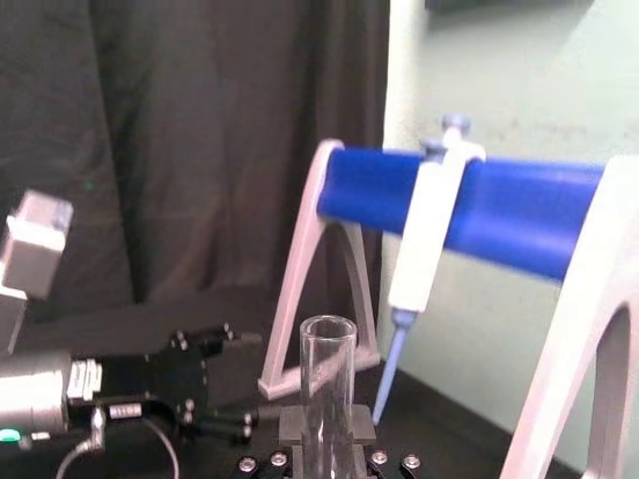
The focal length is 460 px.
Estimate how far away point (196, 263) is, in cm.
80.9
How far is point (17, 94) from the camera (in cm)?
58.6
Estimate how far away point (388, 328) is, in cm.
96.8
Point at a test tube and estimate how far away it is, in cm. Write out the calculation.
Pixel: (325, 384)
Opposite edges: (305, 414), (350, 414)
Span in pixels = 350 - 305 = 45 px
Real span ≈ 1.4 cm
Distance from the camera = focal length · real span / span in pixels = 460 · 1.4 / 45 = 14.3 cm
